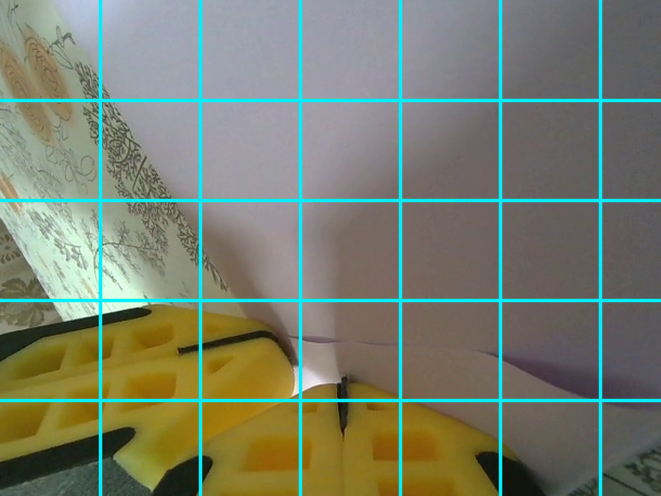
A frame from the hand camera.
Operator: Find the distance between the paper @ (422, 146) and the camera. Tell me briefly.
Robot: Looks like 5.3 cm.
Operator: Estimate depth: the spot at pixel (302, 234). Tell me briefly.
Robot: Estimated at 7.9 cm.
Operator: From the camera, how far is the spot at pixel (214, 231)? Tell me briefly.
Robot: The depth is 10.4 cm.
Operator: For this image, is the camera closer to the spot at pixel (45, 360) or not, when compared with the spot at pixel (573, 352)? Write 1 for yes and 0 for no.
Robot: 0
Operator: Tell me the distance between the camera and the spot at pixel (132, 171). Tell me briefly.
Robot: About 12.4 cm.
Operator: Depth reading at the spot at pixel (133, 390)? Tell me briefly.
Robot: Maybe 8.8 cm.
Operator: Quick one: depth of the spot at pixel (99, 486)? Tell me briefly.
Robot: Somewhere near 7.3 cm.
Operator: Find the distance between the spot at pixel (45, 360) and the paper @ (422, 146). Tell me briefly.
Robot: That's roughly 9.9 cm.
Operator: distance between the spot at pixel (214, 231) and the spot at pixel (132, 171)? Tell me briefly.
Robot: Just about 4.1 cm.
